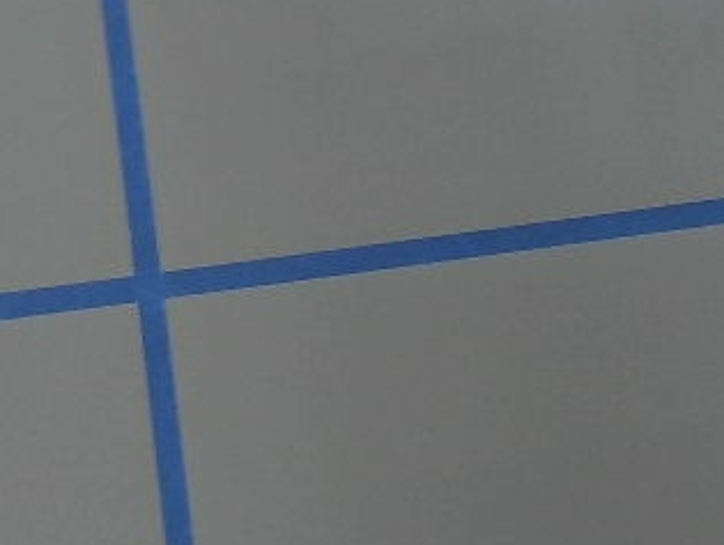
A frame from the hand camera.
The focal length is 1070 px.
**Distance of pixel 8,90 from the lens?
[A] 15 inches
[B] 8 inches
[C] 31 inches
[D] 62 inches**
A

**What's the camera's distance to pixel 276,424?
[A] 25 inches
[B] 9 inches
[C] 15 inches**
C

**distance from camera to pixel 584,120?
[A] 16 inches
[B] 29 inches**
A

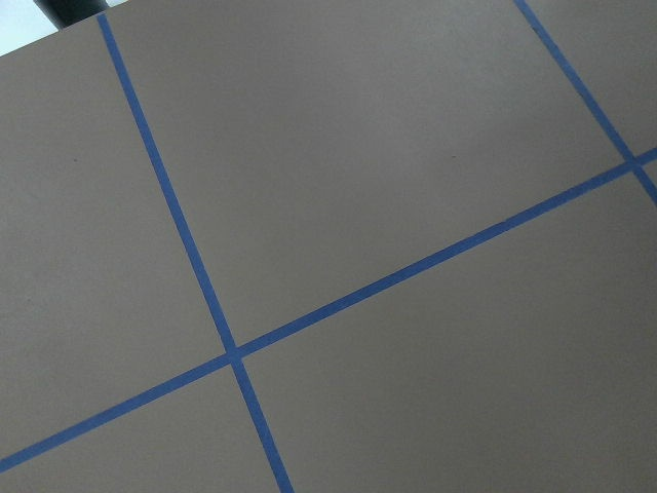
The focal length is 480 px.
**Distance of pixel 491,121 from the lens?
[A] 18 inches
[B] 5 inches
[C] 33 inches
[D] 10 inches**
A

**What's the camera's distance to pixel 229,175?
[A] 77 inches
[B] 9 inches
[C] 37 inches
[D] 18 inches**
D

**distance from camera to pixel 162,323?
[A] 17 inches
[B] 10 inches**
A

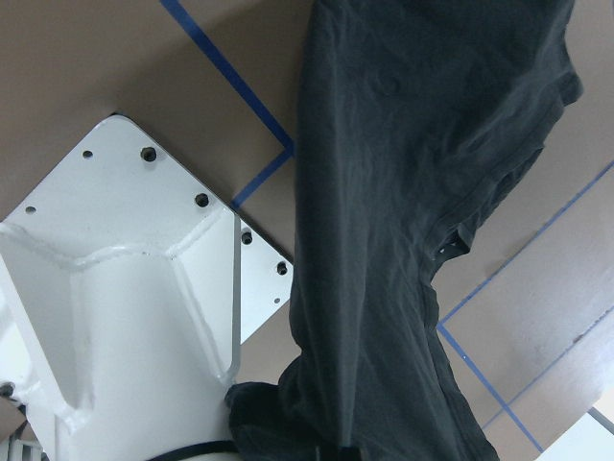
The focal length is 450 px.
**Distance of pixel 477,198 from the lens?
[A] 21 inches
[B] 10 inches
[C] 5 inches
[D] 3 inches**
A

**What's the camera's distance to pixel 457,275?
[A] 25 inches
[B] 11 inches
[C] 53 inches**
A

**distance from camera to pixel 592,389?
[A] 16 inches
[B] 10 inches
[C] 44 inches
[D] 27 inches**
C

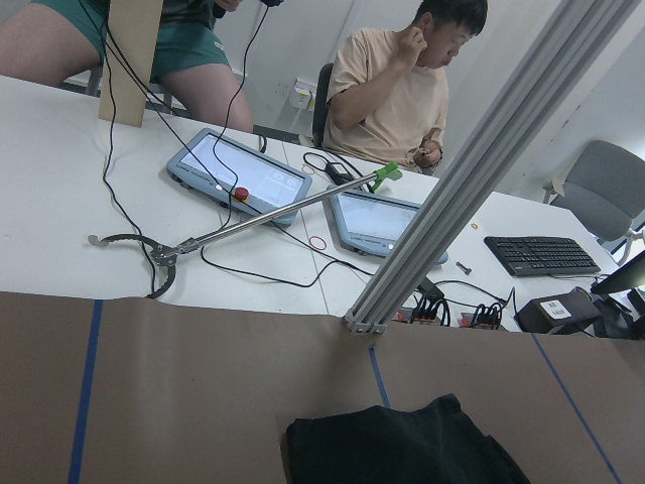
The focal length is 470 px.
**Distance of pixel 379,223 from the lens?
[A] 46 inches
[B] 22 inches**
A

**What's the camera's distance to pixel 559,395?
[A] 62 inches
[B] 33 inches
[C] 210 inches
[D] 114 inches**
B

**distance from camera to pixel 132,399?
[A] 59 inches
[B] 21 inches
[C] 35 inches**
B

